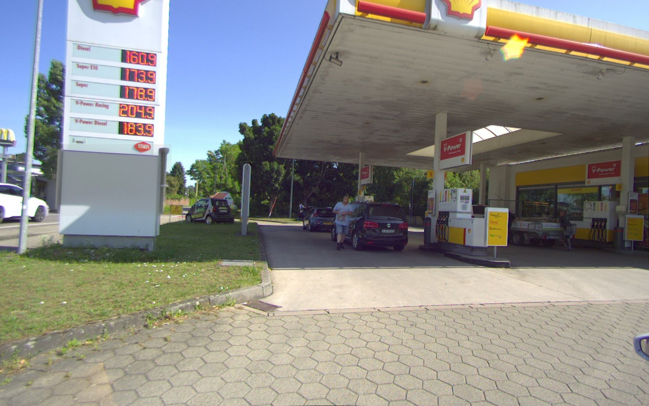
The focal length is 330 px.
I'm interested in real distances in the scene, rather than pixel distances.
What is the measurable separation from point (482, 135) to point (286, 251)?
1453 centimetres

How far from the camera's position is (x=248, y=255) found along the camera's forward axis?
7768 millimetres

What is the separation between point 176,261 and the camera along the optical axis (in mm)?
6955

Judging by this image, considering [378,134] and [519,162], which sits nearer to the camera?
[378,134]

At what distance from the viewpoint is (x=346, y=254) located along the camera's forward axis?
9605mm

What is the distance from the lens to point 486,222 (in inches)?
353

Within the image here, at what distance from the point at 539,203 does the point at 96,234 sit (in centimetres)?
2378

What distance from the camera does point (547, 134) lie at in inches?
577

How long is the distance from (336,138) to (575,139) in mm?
11182

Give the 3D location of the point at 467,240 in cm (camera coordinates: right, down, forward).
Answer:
(413, 99, 976)

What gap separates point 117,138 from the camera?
776 centimetres

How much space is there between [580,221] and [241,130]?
32.8 meters

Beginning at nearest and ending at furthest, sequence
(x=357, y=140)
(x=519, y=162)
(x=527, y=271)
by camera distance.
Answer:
(x=527, y=271), (x=357, y=140), (x=519, y=162)

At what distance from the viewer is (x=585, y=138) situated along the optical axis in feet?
49.2

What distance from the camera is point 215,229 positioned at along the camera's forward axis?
14047mm

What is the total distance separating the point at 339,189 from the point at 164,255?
106ft

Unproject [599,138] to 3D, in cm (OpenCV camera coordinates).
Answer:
(1222, -287, 1491)

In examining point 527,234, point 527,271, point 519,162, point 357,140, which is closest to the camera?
point 527,271

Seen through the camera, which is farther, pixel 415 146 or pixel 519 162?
pixel 519 162

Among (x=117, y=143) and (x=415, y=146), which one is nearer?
(x=117, y=143)

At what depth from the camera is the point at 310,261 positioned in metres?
8.36

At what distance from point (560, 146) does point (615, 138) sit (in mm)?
2256

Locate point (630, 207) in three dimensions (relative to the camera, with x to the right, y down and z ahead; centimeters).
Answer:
(1255, 9, 1374)
